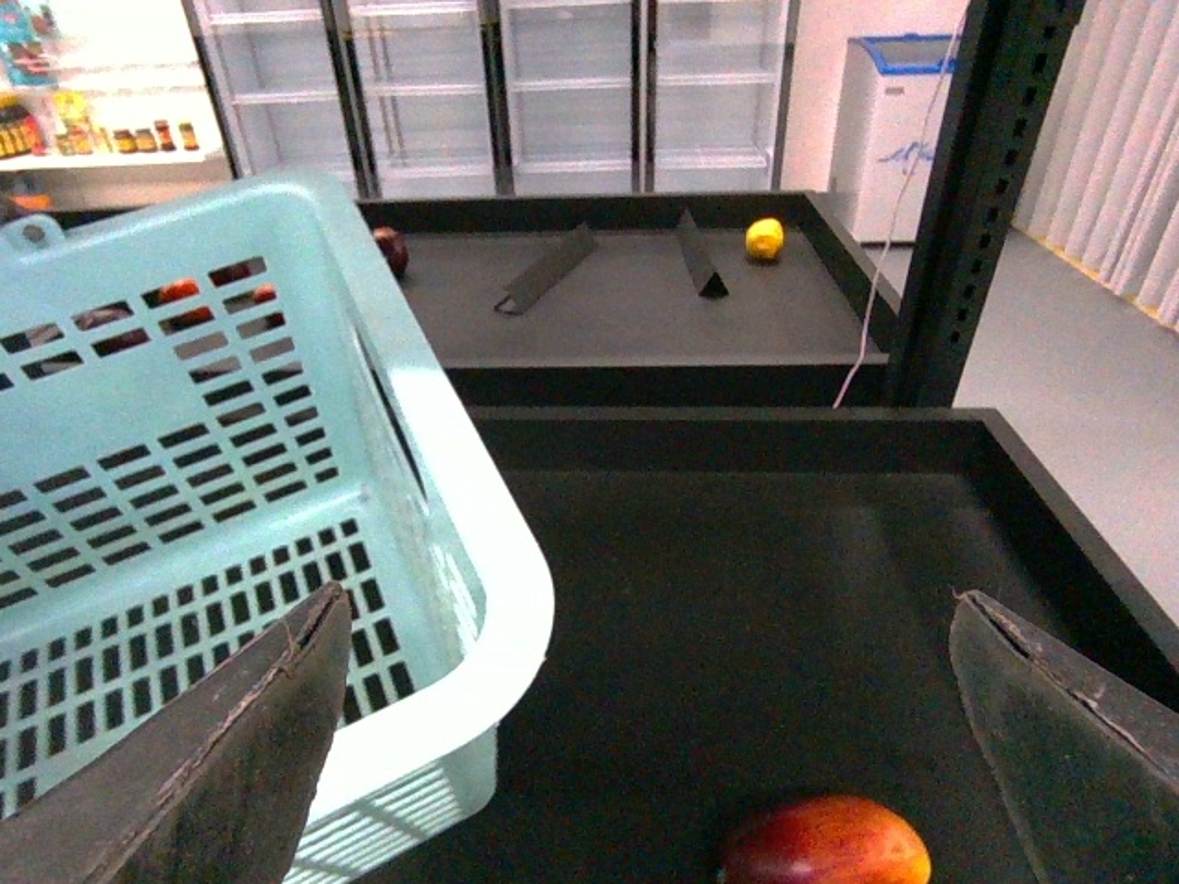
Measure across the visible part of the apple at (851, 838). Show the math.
True size ≈ 11.1 cm
Endpoints: (726, 838), (922, 838)
Size in pixels = 922 − 726 = 196 px
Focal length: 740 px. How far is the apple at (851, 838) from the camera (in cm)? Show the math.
Depth = focal length × true size / size in pixels = 740 × 11.1 / 196 = 41.9 cm
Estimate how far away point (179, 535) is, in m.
0.421
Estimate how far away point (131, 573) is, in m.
0.410
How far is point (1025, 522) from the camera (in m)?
0.683
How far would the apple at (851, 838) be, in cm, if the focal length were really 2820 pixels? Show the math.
Depth = focal length × true size / size in pixels = 2820 × 11.1 / 196 = 159.7 cm
